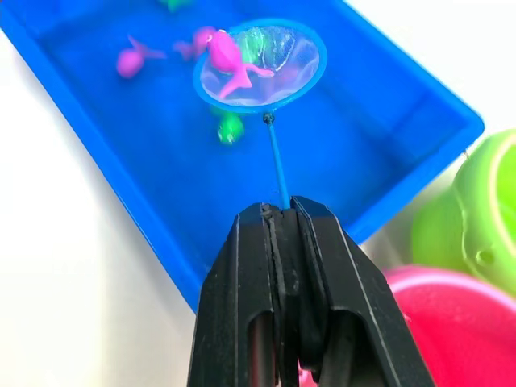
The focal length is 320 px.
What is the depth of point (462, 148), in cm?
19.1
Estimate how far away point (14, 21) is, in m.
0.21
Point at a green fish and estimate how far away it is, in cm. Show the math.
Pixel: (231, 127)
Edge pixels: (219, 126), (243, 131)
Span in the image = √((243 - 219)² + (131 - 126)²) = 25 px
Actual span ≈ 1.8 cm
Distance = focal length × actual span / span in the image = 320 × 1.8 / 25 = 23.0 cm
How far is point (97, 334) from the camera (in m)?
0.20
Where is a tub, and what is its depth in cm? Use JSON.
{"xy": [408, 140], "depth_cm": 22.9}
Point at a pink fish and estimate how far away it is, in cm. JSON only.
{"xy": [228, 56], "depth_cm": 17.9}
